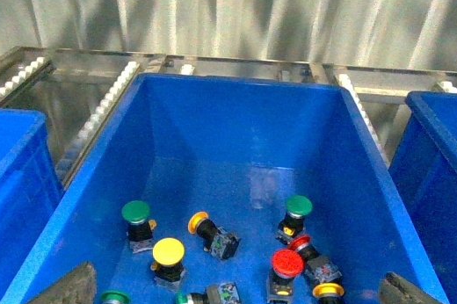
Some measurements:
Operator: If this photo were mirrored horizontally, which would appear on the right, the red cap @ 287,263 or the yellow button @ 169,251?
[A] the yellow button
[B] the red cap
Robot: [A]
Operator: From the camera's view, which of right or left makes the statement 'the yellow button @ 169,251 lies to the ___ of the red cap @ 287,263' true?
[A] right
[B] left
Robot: [B]
